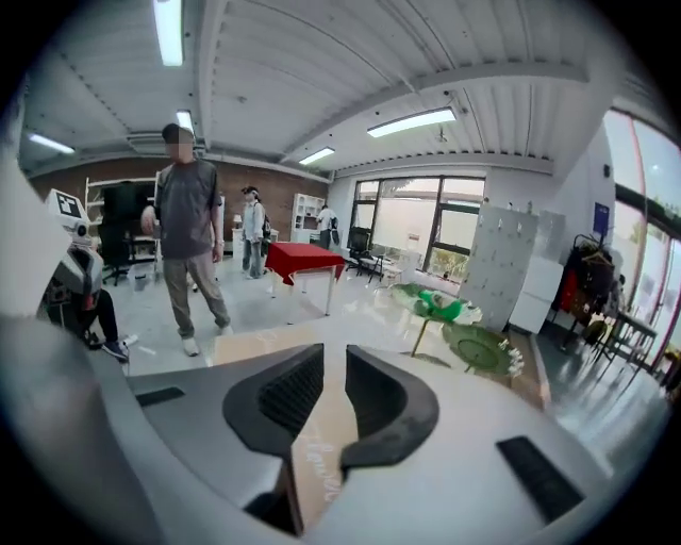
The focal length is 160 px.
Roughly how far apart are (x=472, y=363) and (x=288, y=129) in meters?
3.887

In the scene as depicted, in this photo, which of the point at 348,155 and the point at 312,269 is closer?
the point at 312,269

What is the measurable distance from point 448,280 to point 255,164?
5.369 metres

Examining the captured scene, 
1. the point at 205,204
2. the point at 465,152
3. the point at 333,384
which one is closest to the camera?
the point at 333,384

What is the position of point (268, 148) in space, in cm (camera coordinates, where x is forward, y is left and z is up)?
(341.4, 175.9, 308.0)

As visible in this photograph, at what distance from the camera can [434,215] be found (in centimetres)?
309.6

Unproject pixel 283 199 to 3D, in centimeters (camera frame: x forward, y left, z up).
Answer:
(460.6, 163.9, 210.0)

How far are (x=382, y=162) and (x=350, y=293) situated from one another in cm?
335.9

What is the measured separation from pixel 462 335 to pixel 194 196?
59.63 inches

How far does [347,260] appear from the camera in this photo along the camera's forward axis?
4895mm

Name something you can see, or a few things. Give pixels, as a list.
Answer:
- person (187,229)

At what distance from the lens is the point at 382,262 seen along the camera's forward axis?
3408mm

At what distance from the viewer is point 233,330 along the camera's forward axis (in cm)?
144.4

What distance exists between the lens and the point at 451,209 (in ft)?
9.282

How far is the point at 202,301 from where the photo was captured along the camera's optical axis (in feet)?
5.772

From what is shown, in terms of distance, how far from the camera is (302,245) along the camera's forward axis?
2.169 metres

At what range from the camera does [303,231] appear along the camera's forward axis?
196.66 inches

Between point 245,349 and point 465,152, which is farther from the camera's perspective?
point 465,152
